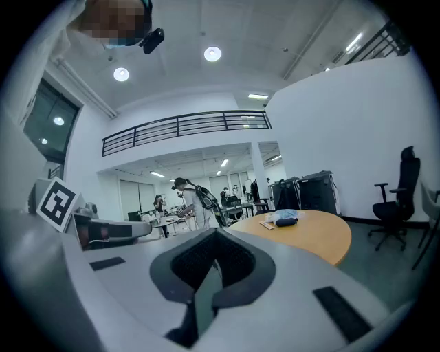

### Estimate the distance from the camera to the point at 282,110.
2.33 m

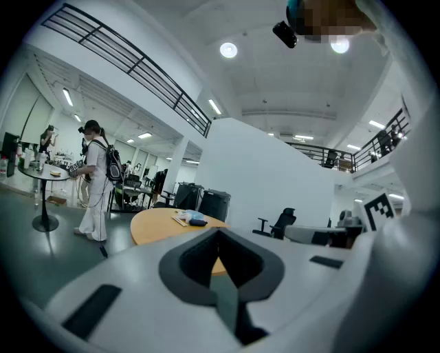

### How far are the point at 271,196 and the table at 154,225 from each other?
2.31 m

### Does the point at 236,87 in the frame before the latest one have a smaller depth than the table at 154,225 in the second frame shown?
no

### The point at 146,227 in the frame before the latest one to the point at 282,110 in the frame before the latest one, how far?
3.45 m

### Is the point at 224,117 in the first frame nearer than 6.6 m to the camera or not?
yes

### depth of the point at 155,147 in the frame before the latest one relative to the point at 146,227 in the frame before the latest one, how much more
2.34 m

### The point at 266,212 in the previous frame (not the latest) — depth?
1.72 m

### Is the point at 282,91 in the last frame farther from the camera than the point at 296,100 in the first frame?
yes

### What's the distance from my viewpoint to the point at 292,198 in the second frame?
2.05 m

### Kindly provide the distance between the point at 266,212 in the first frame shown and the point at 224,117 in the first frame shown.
2.89 m

